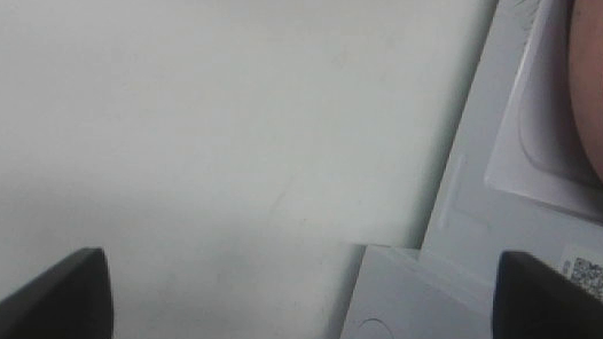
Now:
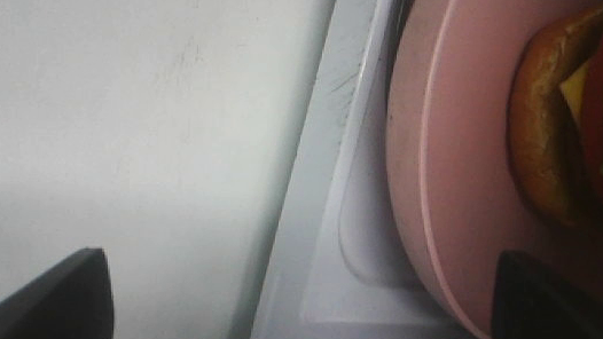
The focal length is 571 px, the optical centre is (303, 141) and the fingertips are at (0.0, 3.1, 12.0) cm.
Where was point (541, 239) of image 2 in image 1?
out of view
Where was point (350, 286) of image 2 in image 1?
[526, 169]
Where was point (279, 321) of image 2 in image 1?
[463, 189]
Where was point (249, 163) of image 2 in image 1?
[437, 70]
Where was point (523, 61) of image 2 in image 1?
out of view
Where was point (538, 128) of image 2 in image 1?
out of view
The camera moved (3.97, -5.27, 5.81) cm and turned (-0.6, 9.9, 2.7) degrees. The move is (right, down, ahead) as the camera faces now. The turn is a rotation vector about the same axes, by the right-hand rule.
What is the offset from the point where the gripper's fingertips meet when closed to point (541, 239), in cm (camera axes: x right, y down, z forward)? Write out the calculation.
Match in image 1: out of view, so can't triangulate
Depth ≈ 28.8 cm
Right of the camera = (x - centre x) * depth / focal length = (541 - 303) * 28.8 / 571 = 12.0 cm
Down from the camera = (y - centre y) * depth / focal length = (239 - 141) * 28.8 / 571 = 4.9 cm
Offset = (right, down, depth) - fingertips = (12.0, 4.9, 28.8) - (0.0, 3.1, 12.0) = (12.0, 1.8, 16.8) cm
If I closed now, would that point be between the fingertips? no
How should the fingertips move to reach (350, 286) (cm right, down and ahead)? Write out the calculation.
Match in image 1: (526, 169)
Lens distortion: small
Corrected for the turn = (526, 169) rotated by (0.6, -9.9, -2.7) degrees = (419, 154)
Disparity in y = 154 - 286 = -132 px
Pixels from centre = 154 - 141 = 13 px
Depth = (focal length * move down - pixels from centre * move ahead) / disparity = (571 * (-5.27) - 13 * 5.81) / (-132) = (-3009.17 - 75.53) / (-132) = -3084.7 / (-132) = 23.4 cm
Right of the camera = (x - centre x) * depth / focal length = (350 - 303) * 23.4 / 571 = 1.9 cm
Down from the camera = (y - centre y) * depth / focal length = (286 - 141) * 23.4 / 571 = 5.9 cm
Offset = (right, down, depth) - fingertips = (1.9, 5.9, 23.4) - (0.0, 3.1, 12.0) = (1.9, 2.8, 11.4) cm
If I closed now, would that point be between the fingertips? no
